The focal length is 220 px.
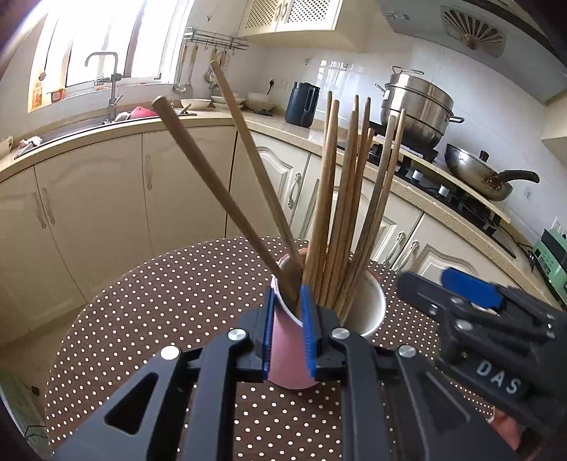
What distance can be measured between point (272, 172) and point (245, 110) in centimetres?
71.4

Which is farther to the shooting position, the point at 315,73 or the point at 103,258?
the point at 315,73

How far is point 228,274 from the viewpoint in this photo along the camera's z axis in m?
0.273

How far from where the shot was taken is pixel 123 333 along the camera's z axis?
0.165 meters

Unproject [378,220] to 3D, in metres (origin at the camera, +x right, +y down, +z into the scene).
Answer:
(0.071, -0.012, 0.155)

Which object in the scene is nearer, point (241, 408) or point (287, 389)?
point (241, 408)

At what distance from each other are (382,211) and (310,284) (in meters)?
0.077

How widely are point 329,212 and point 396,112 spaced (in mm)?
739

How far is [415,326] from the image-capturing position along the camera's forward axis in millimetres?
258

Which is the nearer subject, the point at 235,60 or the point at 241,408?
the point at 241,408

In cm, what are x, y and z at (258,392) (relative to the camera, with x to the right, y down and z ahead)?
(-2.5, 14.2, 16.3)

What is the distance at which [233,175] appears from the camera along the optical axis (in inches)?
40.18

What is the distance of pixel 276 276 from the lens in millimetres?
130

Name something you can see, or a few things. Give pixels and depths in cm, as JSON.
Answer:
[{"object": "pink paper cup", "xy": [286, 357], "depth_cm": 13.8}]

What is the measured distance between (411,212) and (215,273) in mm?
536

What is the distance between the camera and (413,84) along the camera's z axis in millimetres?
531

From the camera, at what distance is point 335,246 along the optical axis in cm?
15.4

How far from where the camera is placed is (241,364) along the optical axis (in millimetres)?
68
